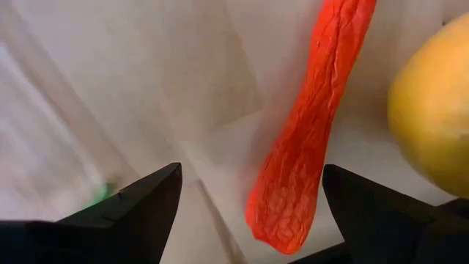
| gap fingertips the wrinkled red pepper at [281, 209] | 2 cm |
